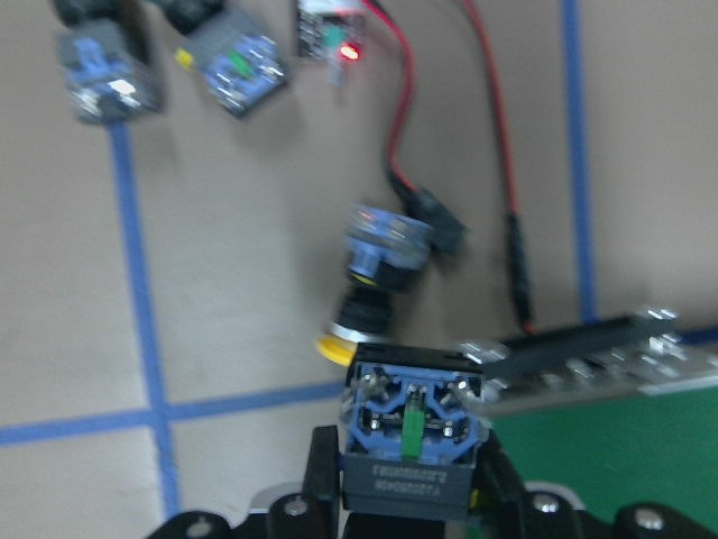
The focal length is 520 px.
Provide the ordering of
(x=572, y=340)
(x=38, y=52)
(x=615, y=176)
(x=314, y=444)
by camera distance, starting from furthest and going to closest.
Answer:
(x=615, y=176), (x=38, y=52), (x=572, y=340), (x=314, y=444)

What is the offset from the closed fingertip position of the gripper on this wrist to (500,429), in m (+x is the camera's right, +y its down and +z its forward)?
(0.046, 0.009, 0.058)

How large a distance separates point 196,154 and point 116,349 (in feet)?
0.363

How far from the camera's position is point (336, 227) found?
27.8 cm

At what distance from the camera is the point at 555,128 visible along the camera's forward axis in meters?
0.283

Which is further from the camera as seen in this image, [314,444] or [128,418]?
[128,418]

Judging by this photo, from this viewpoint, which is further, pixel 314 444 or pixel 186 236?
pixel 186 236

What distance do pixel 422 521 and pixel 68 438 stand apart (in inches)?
8.79

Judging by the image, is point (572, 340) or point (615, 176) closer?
point (572, 340)

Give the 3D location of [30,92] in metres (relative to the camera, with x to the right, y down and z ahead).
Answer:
(-0.166, -0.090, 0.260)

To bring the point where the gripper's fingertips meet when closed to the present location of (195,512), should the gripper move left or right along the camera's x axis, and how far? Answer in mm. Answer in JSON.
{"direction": "left", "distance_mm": 47}

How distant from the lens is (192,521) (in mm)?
104

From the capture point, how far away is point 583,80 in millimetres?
283

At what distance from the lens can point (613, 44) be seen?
28.3 centimetres

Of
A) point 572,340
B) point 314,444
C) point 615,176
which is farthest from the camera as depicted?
point 615,176

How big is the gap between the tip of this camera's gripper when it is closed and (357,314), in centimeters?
9.7

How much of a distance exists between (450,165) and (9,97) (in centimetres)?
22.7

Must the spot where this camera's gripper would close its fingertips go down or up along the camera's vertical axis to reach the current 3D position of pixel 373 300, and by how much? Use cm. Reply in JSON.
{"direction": "up", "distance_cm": 4.4}

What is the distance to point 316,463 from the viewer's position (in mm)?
135

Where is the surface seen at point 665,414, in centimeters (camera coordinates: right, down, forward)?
(13.2, 6.2, 22.5)

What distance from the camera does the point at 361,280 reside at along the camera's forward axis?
0.246m

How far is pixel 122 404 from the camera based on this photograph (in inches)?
10.83

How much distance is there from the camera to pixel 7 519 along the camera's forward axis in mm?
274

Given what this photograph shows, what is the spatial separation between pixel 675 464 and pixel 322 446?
0.175 m

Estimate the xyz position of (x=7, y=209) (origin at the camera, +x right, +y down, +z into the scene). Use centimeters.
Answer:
(-18.0, -3.1, 26.3)

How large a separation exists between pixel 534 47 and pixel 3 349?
0.321m

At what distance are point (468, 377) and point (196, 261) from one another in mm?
183
